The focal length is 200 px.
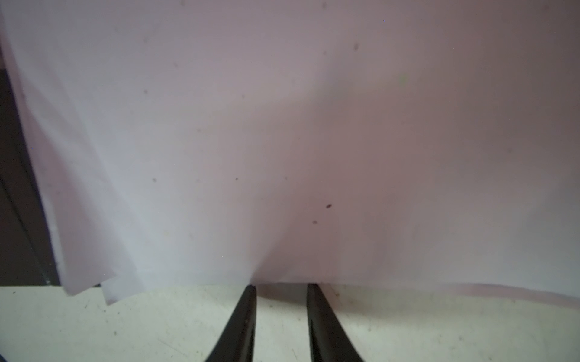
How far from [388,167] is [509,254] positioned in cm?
5.7

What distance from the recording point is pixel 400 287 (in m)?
0.089

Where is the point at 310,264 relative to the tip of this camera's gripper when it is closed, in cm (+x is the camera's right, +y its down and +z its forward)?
(1.5, -1.4, -0.2)

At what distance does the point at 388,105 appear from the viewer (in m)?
0.070

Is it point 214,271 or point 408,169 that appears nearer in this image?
point 408,169

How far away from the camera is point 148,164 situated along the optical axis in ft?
0.268

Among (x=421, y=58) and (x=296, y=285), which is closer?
(x=421, y=58)

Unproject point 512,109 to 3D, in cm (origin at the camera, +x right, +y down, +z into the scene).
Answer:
(7.5, -2.1, 6.5)

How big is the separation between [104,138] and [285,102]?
0.072m

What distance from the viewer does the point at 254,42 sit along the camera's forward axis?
2.68 inches

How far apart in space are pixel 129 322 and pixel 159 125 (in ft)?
0.375

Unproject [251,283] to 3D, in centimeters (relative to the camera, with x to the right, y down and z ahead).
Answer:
(-1.4, 4.8, 10.0)

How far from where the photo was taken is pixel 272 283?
0.323ft

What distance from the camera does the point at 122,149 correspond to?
0.262 feet

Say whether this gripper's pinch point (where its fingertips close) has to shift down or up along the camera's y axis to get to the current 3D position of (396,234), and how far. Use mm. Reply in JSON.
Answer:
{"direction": "up", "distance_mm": 30}

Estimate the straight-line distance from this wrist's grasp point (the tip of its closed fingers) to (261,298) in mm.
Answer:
12

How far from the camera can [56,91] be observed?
76 mm

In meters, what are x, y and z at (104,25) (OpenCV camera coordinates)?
(-0.061, -0.050, 0.070)

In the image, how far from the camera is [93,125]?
78mm

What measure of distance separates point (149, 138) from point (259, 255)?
2.56 inches

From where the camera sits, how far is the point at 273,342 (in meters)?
0.108

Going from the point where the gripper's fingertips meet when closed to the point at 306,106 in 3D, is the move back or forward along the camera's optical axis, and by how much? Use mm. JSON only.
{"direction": "back", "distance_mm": 21}
